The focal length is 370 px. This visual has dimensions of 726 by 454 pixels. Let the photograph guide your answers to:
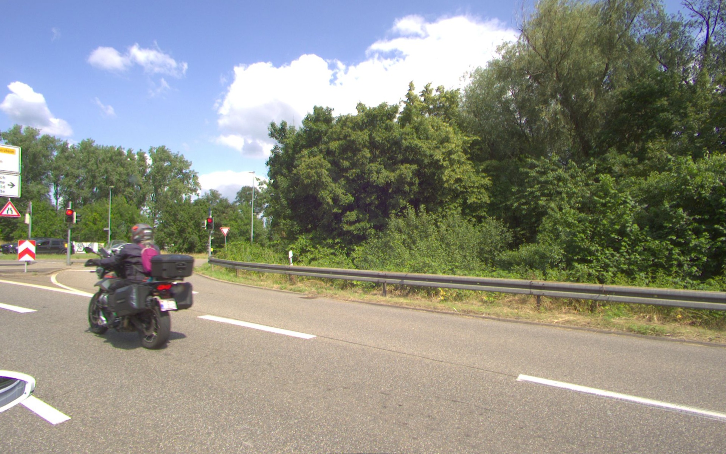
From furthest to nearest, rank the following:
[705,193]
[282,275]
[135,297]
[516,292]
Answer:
1. [282,275]
2. [705,193]
3. [516,292]
4. [135,297]

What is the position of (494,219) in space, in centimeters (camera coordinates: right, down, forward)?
(734, -78, 2087)

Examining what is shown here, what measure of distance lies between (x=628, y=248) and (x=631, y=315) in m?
3.55

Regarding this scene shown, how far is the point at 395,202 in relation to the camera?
73.1 feet

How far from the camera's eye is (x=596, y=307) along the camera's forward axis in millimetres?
7646

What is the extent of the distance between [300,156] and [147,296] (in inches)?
858

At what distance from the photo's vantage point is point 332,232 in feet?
89.6

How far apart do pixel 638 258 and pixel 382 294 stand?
6970 mm

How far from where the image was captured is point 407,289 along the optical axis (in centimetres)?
1072

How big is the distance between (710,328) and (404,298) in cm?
628

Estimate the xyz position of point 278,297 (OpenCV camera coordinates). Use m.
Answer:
(-2.45, 1.76, 10.74)

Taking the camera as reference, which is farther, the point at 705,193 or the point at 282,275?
the point at 282,275

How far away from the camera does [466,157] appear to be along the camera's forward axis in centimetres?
2294

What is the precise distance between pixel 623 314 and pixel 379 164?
15.5m

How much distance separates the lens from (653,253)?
9897 mm

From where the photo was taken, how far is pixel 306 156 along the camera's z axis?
2271 centimetres

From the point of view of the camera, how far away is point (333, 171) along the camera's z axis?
72.9 ft

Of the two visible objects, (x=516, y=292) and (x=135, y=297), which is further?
(x=516, y=292)

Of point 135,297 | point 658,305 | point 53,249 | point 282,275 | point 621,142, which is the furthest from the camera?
point 53,249

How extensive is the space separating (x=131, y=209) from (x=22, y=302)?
3228 inches

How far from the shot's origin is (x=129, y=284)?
5.14 meters

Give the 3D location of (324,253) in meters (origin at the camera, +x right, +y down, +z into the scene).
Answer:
(-2.28, 1.09, 21.73)
